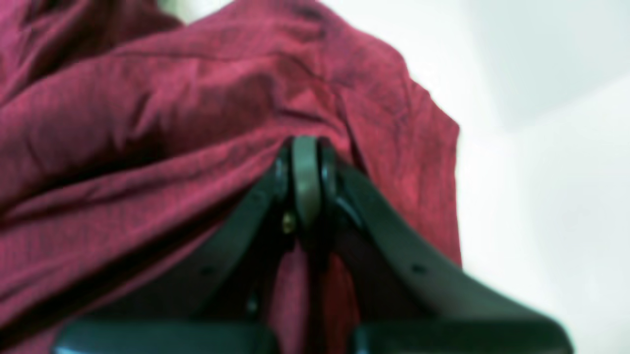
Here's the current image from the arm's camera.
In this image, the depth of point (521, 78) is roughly 14.7cm.
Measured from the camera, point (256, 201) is 8.3cm away.
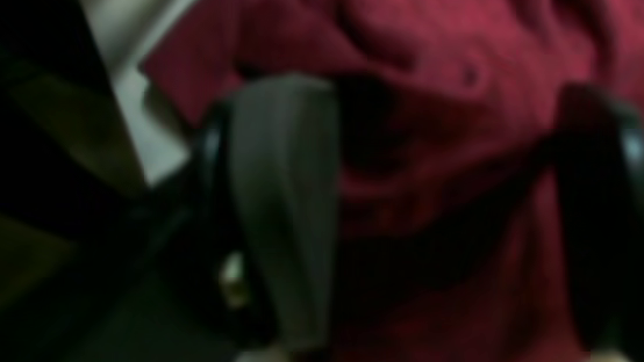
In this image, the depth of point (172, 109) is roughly 28.9cm.
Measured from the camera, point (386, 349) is 18.4cm away.
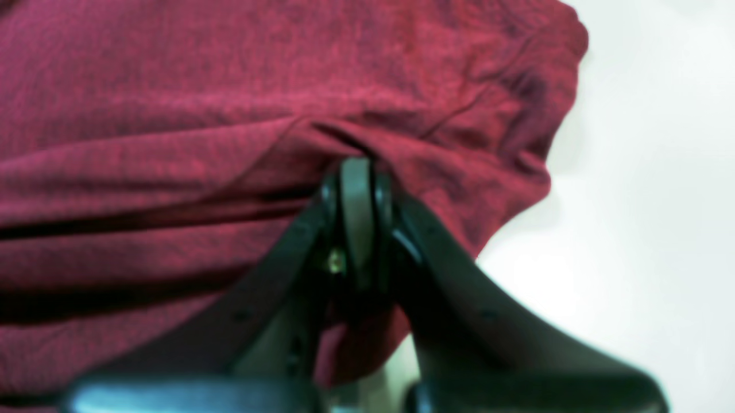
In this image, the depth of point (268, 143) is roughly 12.4cm.
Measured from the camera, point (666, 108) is 15.8cm away.
